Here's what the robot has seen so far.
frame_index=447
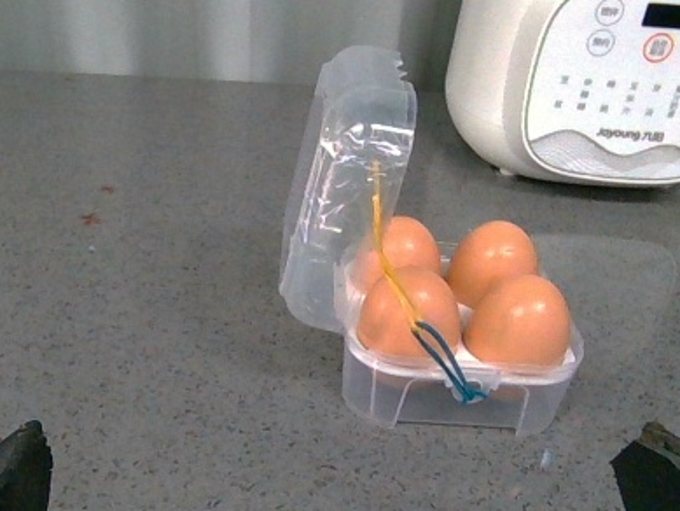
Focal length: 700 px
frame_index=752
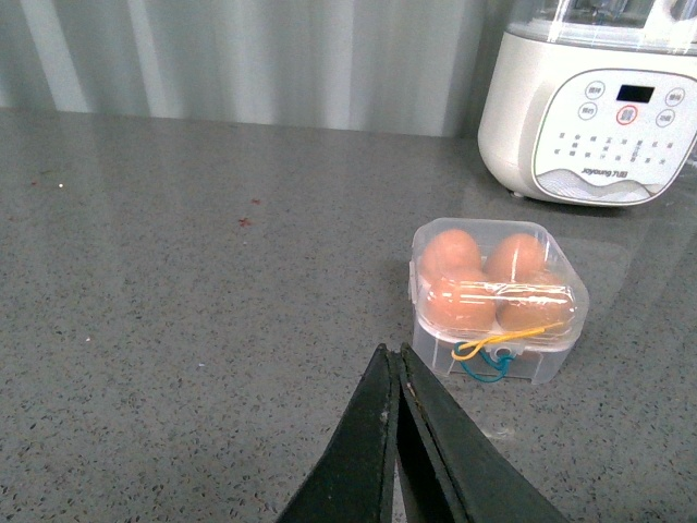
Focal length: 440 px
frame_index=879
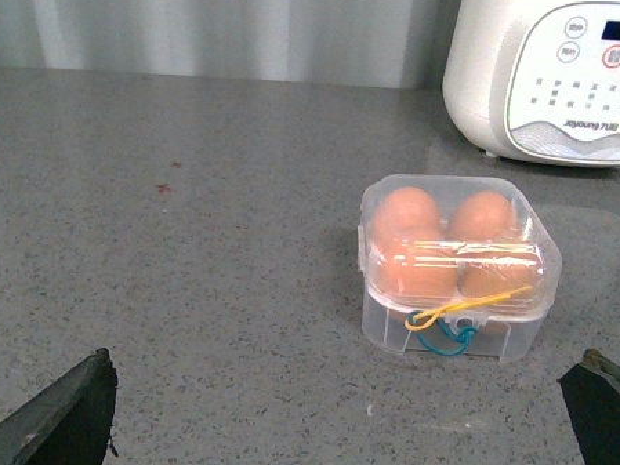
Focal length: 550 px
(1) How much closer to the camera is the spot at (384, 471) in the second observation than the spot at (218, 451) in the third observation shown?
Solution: 170 mm
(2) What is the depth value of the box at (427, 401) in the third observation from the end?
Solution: 291 mm
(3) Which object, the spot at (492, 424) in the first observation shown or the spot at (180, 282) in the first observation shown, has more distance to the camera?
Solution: the spot at (180, 282) in the first observation shown
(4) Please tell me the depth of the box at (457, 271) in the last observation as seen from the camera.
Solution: 278 mm
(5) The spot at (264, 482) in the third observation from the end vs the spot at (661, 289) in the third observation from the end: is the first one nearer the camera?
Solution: yes
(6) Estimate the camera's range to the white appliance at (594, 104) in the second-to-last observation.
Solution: 406 mm
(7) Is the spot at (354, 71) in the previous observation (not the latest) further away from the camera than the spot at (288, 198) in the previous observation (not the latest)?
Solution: yes
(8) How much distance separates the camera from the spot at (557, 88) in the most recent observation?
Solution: 470 mm
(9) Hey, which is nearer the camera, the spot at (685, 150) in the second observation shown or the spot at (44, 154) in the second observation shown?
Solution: the spot at (685, 150) in the second observation shown
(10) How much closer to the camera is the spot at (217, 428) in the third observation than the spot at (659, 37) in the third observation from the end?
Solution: 226 mm
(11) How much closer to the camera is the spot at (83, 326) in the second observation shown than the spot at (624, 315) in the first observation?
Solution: 112 mm
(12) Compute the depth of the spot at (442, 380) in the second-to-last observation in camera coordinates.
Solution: 267 mm
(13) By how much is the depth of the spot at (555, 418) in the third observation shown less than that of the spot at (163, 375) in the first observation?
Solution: 48 mm
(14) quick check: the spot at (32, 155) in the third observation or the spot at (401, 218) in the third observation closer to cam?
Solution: the spot at (401, 218) in the third observation
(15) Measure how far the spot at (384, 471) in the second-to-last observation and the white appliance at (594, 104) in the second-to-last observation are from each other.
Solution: 451 mm
